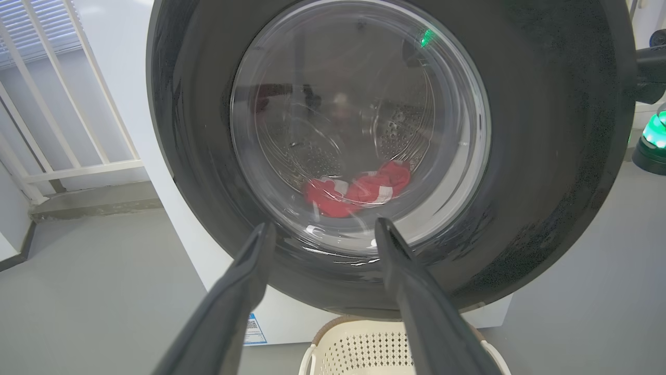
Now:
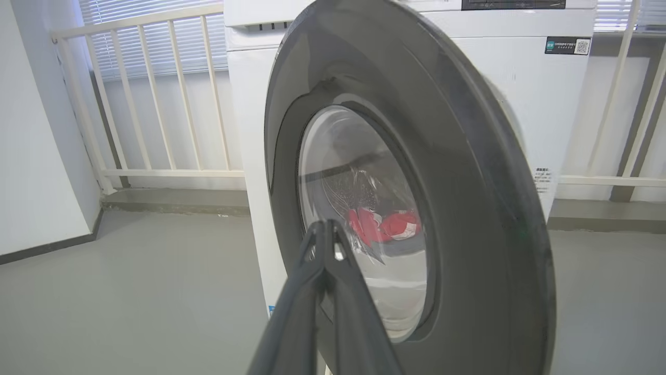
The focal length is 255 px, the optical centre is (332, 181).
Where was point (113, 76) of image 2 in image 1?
[6, 62]
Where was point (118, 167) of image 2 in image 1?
[43, 171]
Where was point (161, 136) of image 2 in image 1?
[82, 126]
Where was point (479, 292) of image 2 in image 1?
moved
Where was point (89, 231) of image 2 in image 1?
[16, 251]
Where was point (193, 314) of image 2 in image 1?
[141, 332]
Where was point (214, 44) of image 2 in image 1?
[118, 0]
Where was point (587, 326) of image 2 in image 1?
[581, 273]
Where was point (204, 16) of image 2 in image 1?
out of view
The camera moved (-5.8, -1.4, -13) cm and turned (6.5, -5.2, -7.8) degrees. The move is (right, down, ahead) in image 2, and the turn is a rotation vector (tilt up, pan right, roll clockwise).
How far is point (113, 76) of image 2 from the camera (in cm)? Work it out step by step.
In image 1: (6, 62)
Lens distortion: too large to triangulate
Depth by eye: about 117.5 cm
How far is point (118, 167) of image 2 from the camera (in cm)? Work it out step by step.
In image 1: (43, 171)
Lens distortion: too large to triangulate
Depth by eye: about 137.7 cm
